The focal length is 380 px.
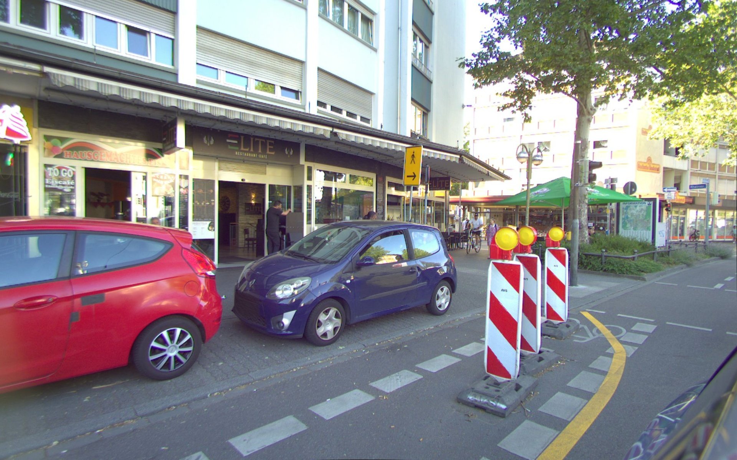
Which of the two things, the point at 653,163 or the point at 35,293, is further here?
the point at 653,163

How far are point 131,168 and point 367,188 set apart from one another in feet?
24.4

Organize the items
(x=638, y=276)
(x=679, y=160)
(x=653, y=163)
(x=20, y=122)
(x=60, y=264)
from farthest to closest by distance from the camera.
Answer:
(x=679, y=160), (x=653, y=163), (x=638, y=276), (x=20, y=122), (x=60, y=264)

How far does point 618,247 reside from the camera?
12031 mm

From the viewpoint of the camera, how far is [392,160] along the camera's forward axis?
13.6 metres

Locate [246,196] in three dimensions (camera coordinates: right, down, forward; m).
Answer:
(-5.12, -1.24, 16.64)

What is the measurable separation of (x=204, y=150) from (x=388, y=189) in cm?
743

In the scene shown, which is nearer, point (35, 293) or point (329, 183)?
point (35, 293)

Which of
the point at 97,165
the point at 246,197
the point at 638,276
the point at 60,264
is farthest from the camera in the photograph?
the point at 246,197

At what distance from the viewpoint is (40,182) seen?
7301 millimetres

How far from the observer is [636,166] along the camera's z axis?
29046 mm

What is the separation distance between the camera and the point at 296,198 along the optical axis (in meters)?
11.8

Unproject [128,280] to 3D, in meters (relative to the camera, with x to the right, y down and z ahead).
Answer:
(-2.05, 0.46, 3.32)

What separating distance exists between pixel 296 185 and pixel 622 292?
8858mm

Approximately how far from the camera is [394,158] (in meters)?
14.5

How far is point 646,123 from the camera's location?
29.6 metres

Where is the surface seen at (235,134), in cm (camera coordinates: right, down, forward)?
(-330, -225, 980)

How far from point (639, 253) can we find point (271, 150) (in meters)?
10.8

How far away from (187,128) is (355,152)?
18.0 feet

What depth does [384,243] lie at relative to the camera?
280 inches

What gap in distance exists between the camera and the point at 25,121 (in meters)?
7.06

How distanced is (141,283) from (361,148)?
30.0 ft

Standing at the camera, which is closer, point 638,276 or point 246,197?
point 638,276
